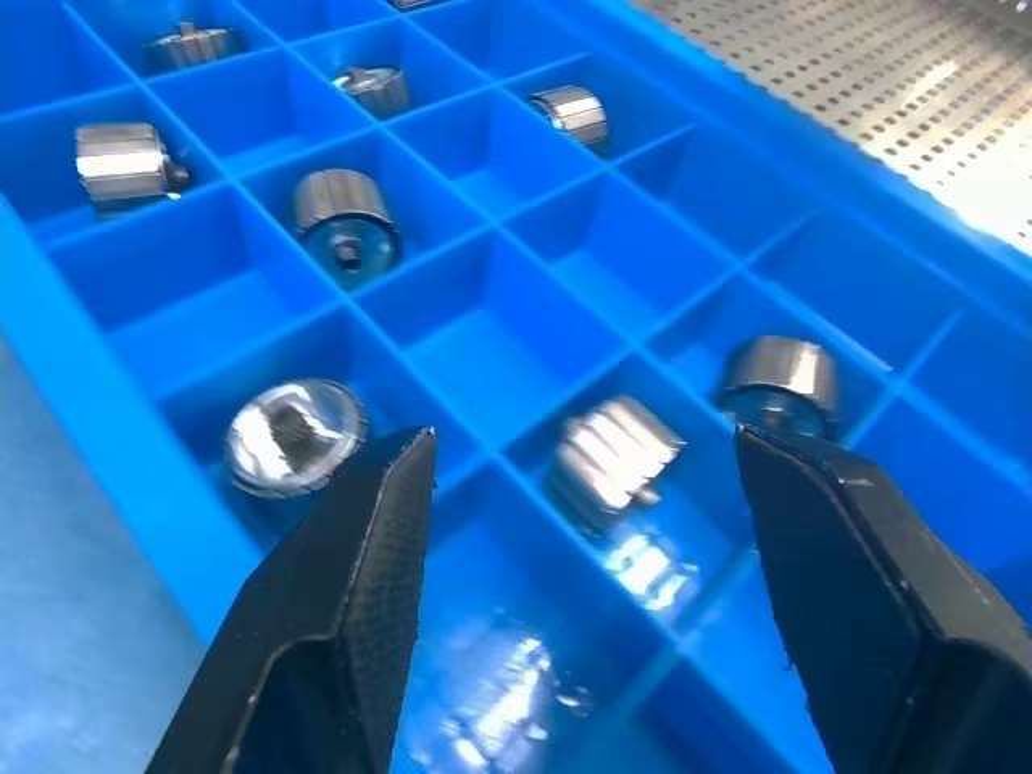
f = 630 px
To bring the ridged silver roller at (x=574, y=112) toward the shiny metal roller at (x=782, y=386), should the gripper drag it leftward in the image?
no
If the arm slides the ridged silver roller at (x=574, y=112) to the left in the image, does that move it away from or toward the shiny metal roller at (x=782, y=386)?
away from
